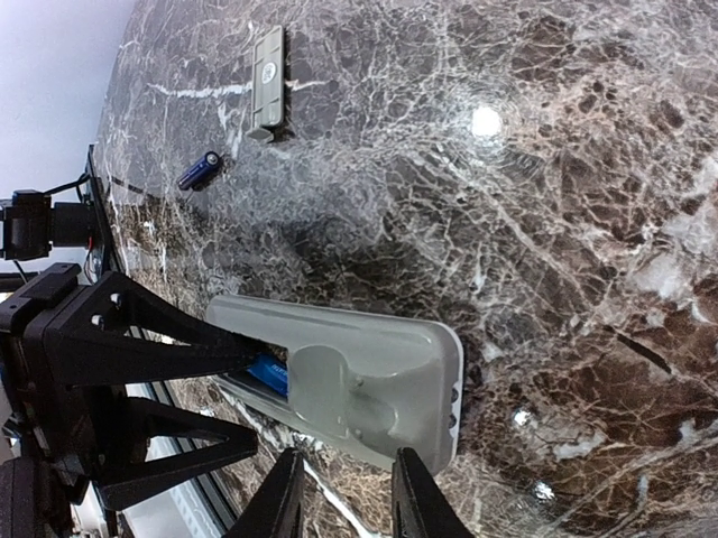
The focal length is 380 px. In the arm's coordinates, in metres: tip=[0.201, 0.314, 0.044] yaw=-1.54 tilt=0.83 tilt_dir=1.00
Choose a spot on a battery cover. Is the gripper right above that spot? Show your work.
Battery cover: pixel (267, 84)
Going straight down, the gripper lands at: (389, 442)
Gap right in the image ≈ -0.081 m
Gap up in the image ≈ 0.141 m
Image right, in the arm's axes = (cos(yaw), sin(yaw)) = (cos(-1.54), sin(-1.54)) = (0.031, -1.000)
Image up, in the arm's axes = (-sin(yaw), cos(yaw)) = (1.000, 0.031)
Move = gap right · image right + gap up · image up = -0.081 · (0.031, -1.000) + 0.141 · (1.000, 0.031) = (0.138, 0.085) m
Goal = tip + move = (0.201, 0.314) + (0.138, 0.085) = (0.339, 0.399) m
Length of the move = √(0.138² + 0.085²) = 0.162 m
Lined up (within 0.02 m)? 0.162 ≥ 0.02, so no
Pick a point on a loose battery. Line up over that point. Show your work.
Loose battery: pixel (200, 170)
Going straight down, the gripper lands at: (389, 442)
Gap right in the image ≈ -0.138 m
Gap up in the image ≈ 0.107 m
Image right, in the arm's axes = (cos(yaw), sin(yaw)) = (cos(-1.54), sin(-1.54)) = (0.031, -1.000)
Image up, in the arm's axes = (-sin(yaw), cos(yaw)) = (1.000, 0.031)
Move = gap right · image right + gap up · image up = -0.138 · (0.031, -1.000) + 0.107 · (1.000, 0.031) = (0.103, 0.141) m
Goal = tip + move = (0.201, 0.314) + (0.103, 0.141) = (0.304, 0.455) m
Length of the move = √(0.103² + 0.141²) = 0.175 m
Lined up to begin with (within 0.02 m)? 0.175 ≥ 0.02, so no
